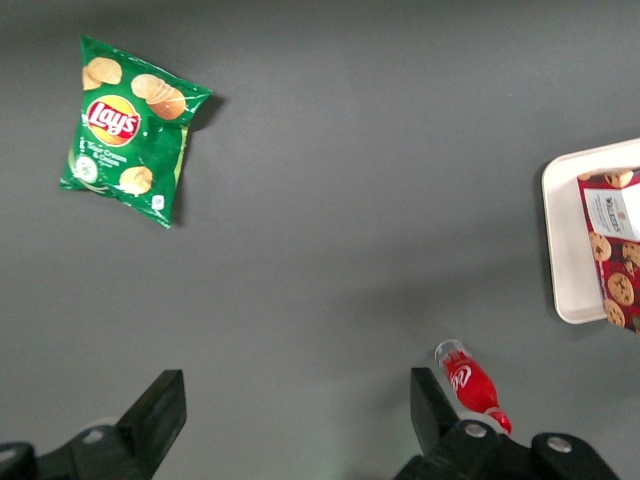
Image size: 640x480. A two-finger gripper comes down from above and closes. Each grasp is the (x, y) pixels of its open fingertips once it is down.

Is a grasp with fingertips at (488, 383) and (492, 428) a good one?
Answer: Yes

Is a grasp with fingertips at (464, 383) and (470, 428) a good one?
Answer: No

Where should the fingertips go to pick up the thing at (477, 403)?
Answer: [[459, 410], [516, 404]]

